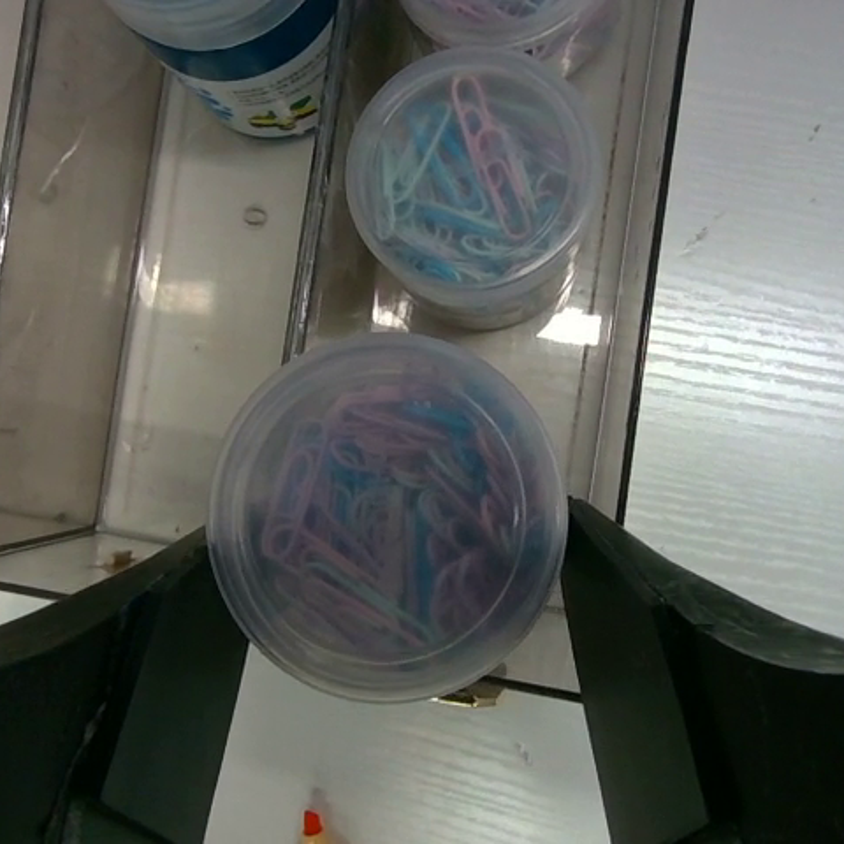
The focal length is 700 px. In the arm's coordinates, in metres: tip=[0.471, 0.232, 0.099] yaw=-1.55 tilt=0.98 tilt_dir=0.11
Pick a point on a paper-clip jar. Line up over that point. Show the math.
Paper-clip jar: pixel (387, 517)
Spot straight below the gripper: (410, 516)
Gap right in the picture ≈ 0.002 m
Gap up in the picture ≈ 0.001 m
Picture right, in the arm's axes = (cos(yaw), sin(yaw)) = (cos(-1.55), sin(-1.55)) = (0.021, -1.000)
Picture up, in the arm's axes = (-sin(yaw), cos(yaw)) = (1.000, 0.021)
Move = gap right × picture right + gap up × picture up = 0.002 × (0.021, -1.000) + 0.001 × (1.000, 0.021) = (0.001, -0.002) m
Goal = tip + move = (0.471, 0.232) + (0.001, -0.002) = (0.472, 0.230) m
Length of the move = √(0.001² + (-0.002)²) = 0.002 m
Lined up already (within 0.02 m)? 0.002 < 0.02, so yes
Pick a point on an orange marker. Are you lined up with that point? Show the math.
Orange marker: pixel (312, 820)
Spot straight below the gripper: (410, 516)
Gap right in the picture ≈ -0.043 m
Gap up in the picture ≈ -0.095 m
Picture right, in the arm's axes = (cos(yaw), sin(yaw)) = (cos(-1.55), sin(-1.55)) = (0.021, -1.000)
Picture up, in the arm's axes = (-sin(yaw), cos(yaw)) = (1.000, 0.021)
Move = gap right × picture right + gap up × picture up = -0.043 × (0.021, -1.000) + (-0.095) × (1.000, 0.021) = (-0.096, 0.041) m
Goal = tip + move = (0.471, 0.232) + (-0.096, 0.041) = (0.375, 0.273) m
Length of the move = √((-0.096)² + 0.041²) = 0.104 m
Lined up (within 0.02 m)? 0.104 ≥ 0.02, so no
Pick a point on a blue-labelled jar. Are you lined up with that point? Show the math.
Blue-labelled jar: pixel (240, 60)
Spot straight below the gripper: (410, 516)
Gap right in the picture ≈ -0.045 m
Gap up in the picture ≈ 0.115 m
Picture right, in the arm's axes = (cos(yaw), sin(yaw)) = (cos(-1.55), sin(-1.55)) = (0.021, -1.000)
Picture up, in the arm's axes = (-sin(yaw), cos(yaw)) = (1.000, 0.021)
Move = gap right × picture right + gap up × picture up = -0.045 × (0.021, -1.000) + 0.115 × (1.000, 0.021) = (0.114, 0.047) m
Goal = tip + move = (0.471, 0.232) + (0.114, 0.047) = (0.585, 0.279) m
Length of the move = √(0.114² + 0.047²) = 0.123 m
Lined up (within 0.02 m)? 0.123 ≥ 0.02, so no
